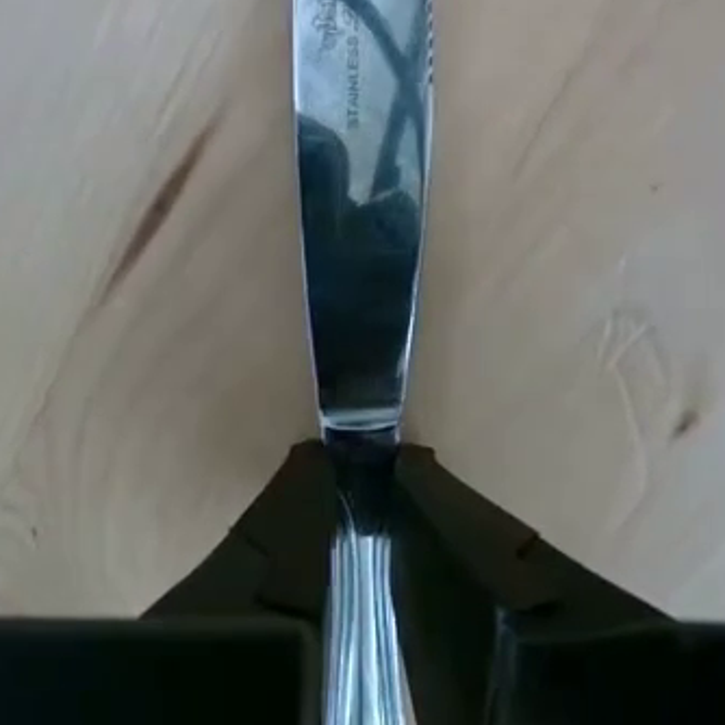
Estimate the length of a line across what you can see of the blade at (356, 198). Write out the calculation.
Real size ≈ 1.5 cm
Endpoints: (302, 198), (424, 198)
Apparent size = 424 - 302 = 122 px
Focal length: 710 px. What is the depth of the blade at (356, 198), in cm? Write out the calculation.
Distance from the camera = focal length · real size / apparent size = 710 · 1.5 / 122 = 8.7 cm
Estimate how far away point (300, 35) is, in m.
0.087
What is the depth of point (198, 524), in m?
0.108
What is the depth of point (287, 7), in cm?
9.2
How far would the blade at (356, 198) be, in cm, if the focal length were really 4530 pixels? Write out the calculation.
Distance from the camera = focal length · real size / apparent size = 4530 · 1.5 / 122 = 55.7 cm
